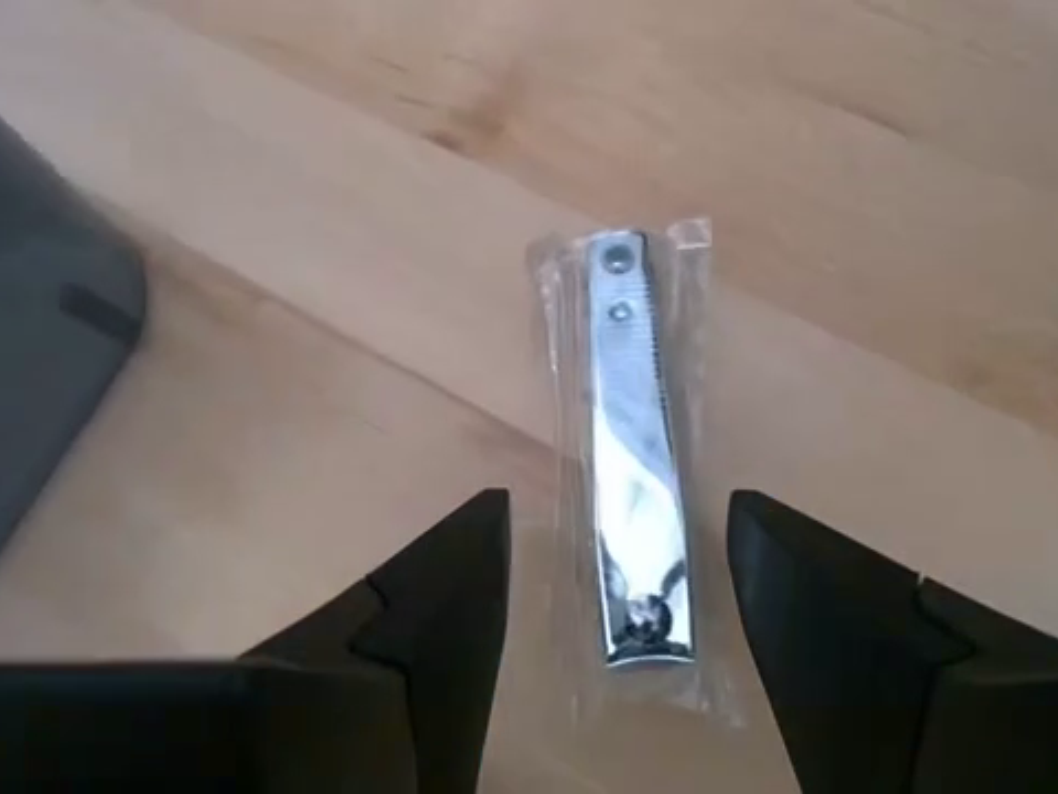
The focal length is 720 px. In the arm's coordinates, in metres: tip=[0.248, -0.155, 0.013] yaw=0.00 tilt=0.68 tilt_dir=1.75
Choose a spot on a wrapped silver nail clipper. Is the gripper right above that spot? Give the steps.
Wrapped silver nail clipper: at (629, 479)
Going straight down, the gripper lands at: (630, 541)
Error right in the picture: about 0.000 m
Error up in the picture: about 0.011 m
Picture right, in the arm's axes = (cos(yaw), sin(yaw)) = (cos(0.00), sin(0.00)) = (1.000, 0.000)
Picture up, in the arm's axes = (-sin(yaw), cos(yaw)) = (0.000, 1.000)
Move = error right * picture right + error up * picture up = 0.000 * (1.000, 0.000) + 0.011 * (0.000, 1.000) = (0.000, 0.011) m
Target = tip + move = (0.248, -0.155) + (0.000, 0.011) = (0.248, -0.144) m
Length of the move = sqrt(0.000^2 + 0.011^2) = 0.011 m
Lined up (within 0.02 m)? 0.011 < 0.02, so yes
